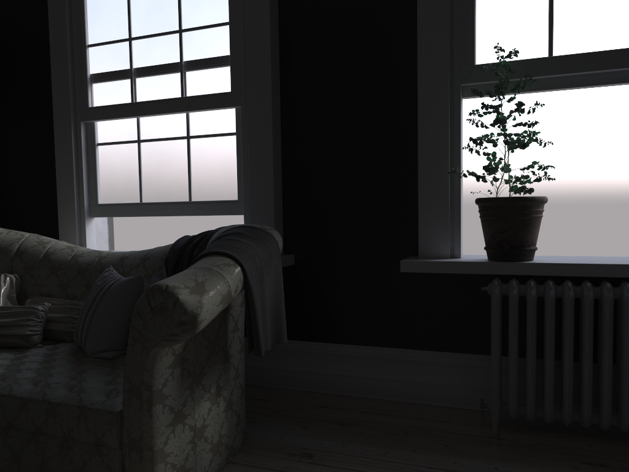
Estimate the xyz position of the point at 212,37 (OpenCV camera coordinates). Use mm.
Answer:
(-684, -1407, 3666)

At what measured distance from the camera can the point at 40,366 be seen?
278 centimetres

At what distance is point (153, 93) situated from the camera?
3869 mm

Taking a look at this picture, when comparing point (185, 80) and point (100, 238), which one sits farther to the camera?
point (100, 238)

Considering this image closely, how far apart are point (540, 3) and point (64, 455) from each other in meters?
3.20

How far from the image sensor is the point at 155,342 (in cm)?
204

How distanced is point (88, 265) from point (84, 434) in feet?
4.95

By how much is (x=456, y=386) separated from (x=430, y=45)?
6.58ft

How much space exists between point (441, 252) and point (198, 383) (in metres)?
1.58

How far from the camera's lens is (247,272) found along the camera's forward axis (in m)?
2.28

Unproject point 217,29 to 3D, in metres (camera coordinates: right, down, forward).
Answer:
(-0.65, -1.46, 3.65)

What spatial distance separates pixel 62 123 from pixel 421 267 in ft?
9.58

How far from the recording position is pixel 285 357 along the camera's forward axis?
3701 millimetres

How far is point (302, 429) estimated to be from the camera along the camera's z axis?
3.01m

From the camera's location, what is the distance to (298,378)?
3652 mm

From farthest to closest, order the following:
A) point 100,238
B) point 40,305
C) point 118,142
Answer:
point 100,238 > point 118,142 > point 40,305

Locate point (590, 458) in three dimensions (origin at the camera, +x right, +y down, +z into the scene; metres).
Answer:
(1.31, 1.01, 2.59)

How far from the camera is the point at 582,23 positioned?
287 centimetres

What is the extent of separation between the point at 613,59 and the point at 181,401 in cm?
269

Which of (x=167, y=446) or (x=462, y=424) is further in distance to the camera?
(x=462, y=424)

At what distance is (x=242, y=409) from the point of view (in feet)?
9.16

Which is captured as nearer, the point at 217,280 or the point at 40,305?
the point at 217,280

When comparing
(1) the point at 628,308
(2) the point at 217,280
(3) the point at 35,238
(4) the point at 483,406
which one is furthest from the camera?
(3) the point at 35,238
